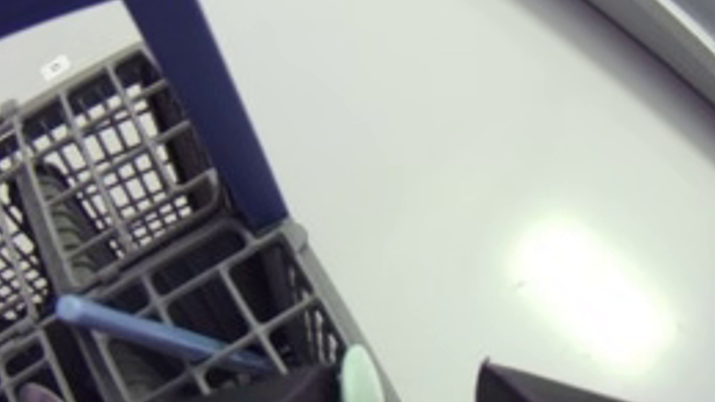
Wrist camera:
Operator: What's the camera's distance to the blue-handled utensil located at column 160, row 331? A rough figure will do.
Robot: 13 cm
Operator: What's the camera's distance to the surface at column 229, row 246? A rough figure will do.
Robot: 15 cm
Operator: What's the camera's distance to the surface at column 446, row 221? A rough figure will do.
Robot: 29 cm
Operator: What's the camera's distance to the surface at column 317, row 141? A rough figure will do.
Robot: 31 cm
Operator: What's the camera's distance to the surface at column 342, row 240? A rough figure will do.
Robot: 28 cm
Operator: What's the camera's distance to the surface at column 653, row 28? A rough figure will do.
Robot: 33 cm
